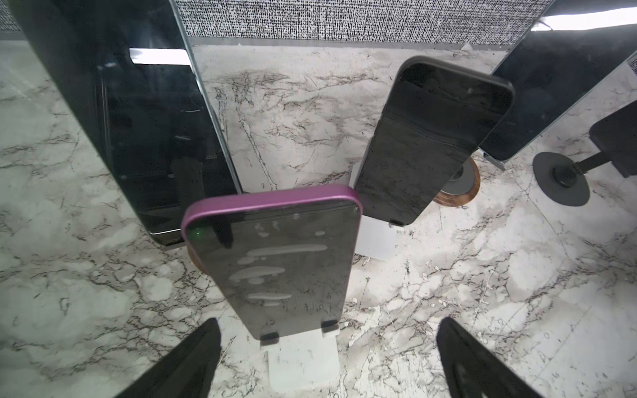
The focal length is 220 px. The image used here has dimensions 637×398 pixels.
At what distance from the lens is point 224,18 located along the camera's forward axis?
363 mm

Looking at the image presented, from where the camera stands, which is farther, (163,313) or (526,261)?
(526,261)

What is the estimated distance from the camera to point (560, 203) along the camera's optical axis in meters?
0.31

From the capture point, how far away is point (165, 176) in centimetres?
15.1

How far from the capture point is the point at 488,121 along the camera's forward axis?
14.3cm

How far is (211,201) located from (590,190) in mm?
491

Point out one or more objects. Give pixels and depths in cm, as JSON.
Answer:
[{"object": "white phone stand", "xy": [303, 362], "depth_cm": 21.0}]

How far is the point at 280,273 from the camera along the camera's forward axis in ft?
0.38

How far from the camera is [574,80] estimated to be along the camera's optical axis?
7.49 inches

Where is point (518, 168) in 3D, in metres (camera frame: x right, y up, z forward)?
(0.277, 0.049, 0.325)

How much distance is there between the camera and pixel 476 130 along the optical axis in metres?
0.15

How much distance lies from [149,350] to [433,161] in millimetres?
297

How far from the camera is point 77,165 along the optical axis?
26.0 cm

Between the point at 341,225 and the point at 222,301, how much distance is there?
0.631 feet

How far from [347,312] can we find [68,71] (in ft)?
0.86

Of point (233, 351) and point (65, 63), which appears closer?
point (65, 63)

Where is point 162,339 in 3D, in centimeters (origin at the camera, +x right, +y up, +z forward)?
(-15.8, -12.0, 21.1)

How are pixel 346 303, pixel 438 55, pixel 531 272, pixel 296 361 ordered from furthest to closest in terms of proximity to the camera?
pixel 438 55 → pixel 531 272 → pixel 346 303 → pixel 296 361
